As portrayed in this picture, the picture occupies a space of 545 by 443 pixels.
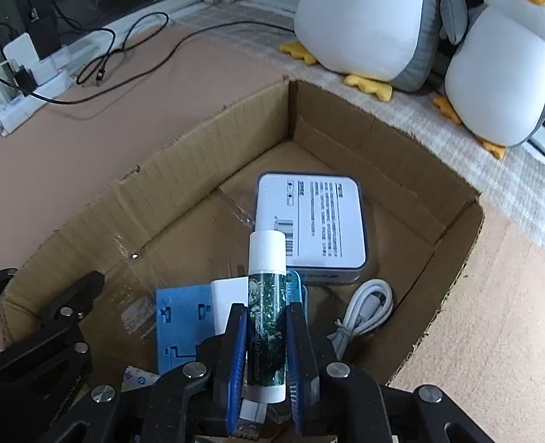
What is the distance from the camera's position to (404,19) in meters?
0.237

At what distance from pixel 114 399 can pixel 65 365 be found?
8.0 centimetres

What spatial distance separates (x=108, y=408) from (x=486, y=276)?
25.7cm

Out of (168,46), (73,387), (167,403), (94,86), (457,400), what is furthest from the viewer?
(168,46)

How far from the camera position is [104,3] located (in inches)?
14.41

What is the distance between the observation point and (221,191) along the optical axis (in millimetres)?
227

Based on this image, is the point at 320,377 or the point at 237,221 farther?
the point at 237,221

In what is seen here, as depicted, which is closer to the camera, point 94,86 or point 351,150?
point 351,150

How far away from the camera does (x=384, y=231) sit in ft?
0.685

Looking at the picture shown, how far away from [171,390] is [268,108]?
20.0cm

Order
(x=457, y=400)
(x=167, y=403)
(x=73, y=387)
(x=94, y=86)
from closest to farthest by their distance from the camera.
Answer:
(x=167, y=403) < (x=73, y=387) < (x=457, y=400) < (x=94, y=86)

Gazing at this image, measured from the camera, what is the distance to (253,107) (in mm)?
205

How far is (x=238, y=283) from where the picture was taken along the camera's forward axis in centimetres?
16.6

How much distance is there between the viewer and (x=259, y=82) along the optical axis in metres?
0.313

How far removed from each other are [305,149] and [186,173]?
105 mm

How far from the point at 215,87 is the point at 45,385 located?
1.035 ft

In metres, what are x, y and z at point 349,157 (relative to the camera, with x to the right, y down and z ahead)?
(0.059, -0.049, 0.222)

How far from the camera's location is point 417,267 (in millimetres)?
194

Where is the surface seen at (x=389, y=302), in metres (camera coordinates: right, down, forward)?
(0.069, 0.047, 0.164)

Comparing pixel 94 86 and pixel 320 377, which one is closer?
pixel 320 377

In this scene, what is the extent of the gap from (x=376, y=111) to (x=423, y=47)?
0.320 feet

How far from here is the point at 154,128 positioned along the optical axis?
27.6 cm

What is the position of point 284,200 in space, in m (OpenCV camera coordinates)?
(0.008, -0.013, 0.189)
